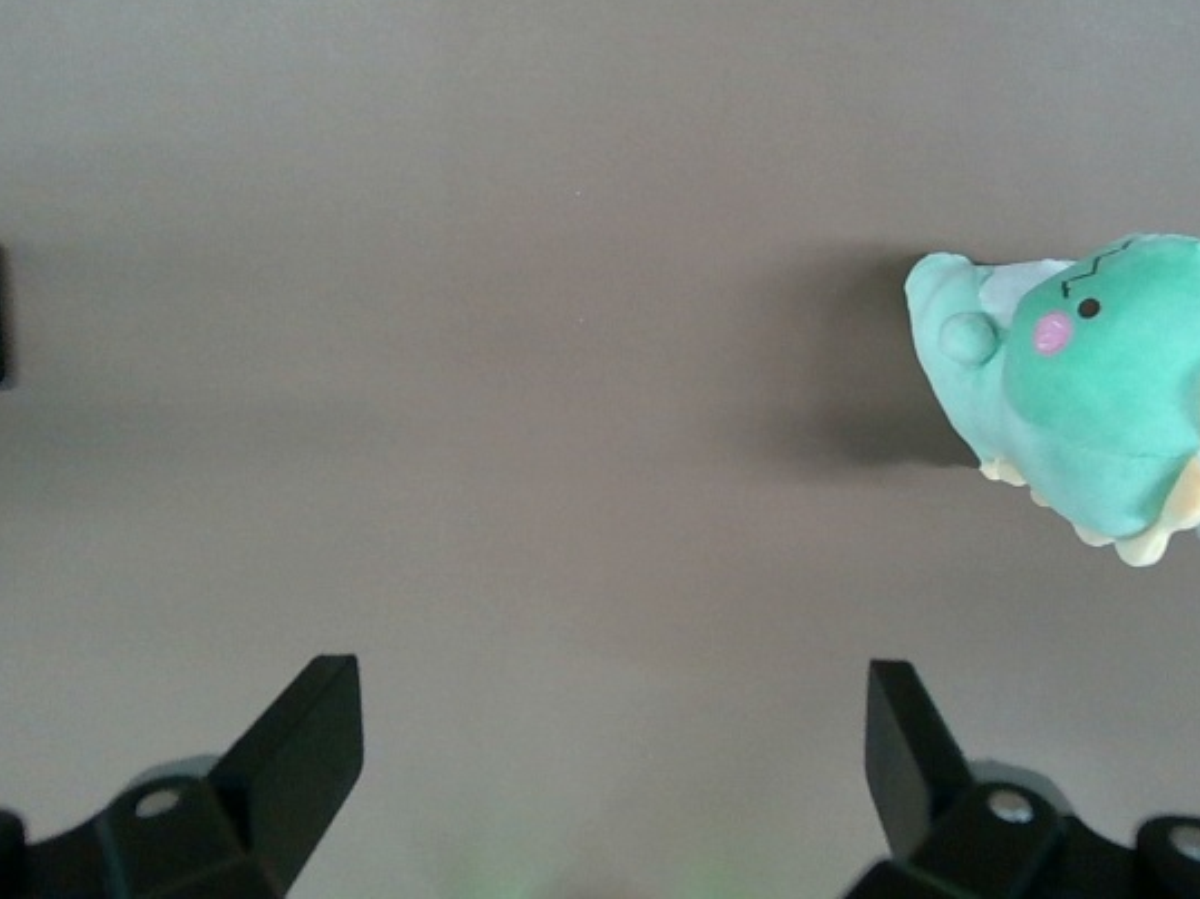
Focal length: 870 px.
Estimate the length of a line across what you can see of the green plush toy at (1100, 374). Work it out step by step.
True span ~ 12.4 cm
Opposite edges: (1089, 257), (1119, 555)
Apparent span = sqrt((1119 - 1089)**2 + (555 - 257)**2) = 300 px
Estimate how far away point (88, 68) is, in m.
0.429
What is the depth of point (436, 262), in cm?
46.5
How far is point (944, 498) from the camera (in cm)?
52.1
